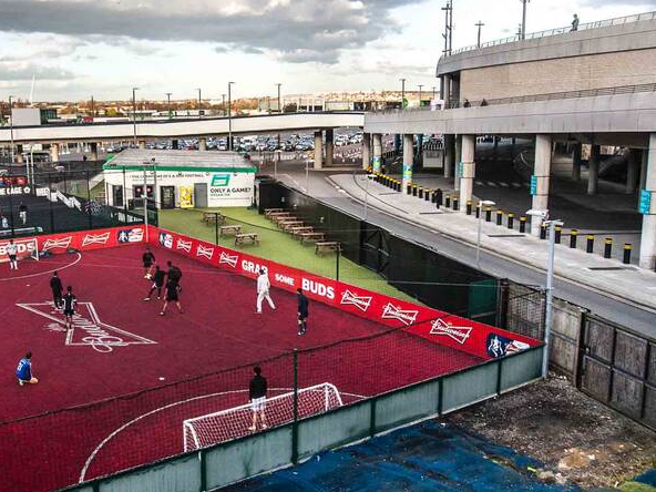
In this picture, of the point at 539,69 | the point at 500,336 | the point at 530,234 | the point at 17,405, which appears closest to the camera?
the point at 17,405

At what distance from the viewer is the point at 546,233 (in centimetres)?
4061

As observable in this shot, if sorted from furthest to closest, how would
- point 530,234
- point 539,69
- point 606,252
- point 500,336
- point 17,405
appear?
1. point 539,69
2. point 530,234
3. point 606,252
4. point 500,336
5. point 17,405

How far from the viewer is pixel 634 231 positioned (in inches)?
1655

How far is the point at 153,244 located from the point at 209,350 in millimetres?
19823

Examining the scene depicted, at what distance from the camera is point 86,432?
15.4 m

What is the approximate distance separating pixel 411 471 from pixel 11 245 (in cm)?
2582

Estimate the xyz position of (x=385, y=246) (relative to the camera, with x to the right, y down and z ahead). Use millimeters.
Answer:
(2467, 23, 31226)

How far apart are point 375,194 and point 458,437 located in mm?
45759

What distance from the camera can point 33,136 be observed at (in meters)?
73.6

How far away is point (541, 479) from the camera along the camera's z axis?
13.7 m

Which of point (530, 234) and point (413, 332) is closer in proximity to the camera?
point (413, 332)

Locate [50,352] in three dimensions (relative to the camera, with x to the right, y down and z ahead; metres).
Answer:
(-9.06, 3.50, 20.90)

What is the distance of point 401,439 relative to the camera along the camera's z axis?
15243 mm

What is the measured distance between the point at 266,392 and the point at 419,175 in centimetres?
6143

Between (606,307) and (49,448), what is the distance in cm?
1967

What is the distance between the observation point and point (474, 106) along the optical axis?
174 ft

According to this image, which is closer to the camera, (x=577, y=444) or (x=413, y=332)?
(x=577, y=444)

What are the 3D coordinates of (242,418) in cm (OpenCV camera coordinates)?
(-211, 421, 1628)

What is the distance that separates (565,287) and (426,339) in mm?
8406

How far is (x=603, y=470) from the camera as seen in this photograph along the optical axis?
14.3 m

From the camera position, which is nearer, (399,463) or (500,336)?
(399,463)

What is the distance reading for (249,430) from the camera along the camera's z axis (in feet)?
51.6
